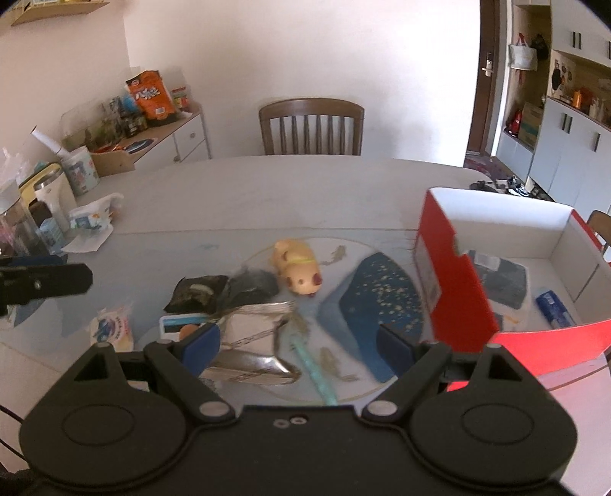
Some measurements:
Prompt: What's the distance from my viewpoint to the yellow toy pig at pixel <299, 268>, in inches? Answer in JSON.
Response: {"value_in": 12.6}

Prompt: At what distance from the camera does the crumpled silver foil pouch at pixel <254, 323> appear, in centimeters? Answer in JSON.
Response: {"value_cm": 26.4}

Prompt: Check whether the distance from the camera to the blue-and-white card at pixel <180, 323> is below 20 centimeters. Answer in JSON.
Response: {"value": false}

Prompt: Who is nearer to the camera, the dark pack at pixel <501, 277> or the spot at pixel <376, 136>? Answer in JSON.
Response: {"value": "dark pack at pixel <501, 277>"}

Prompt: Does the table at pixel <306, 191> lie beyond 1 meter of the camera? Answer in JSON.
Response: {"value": false}

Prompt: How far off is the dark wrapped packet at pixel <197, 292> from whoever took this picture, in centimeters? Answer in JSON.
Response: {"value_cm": 31.0}

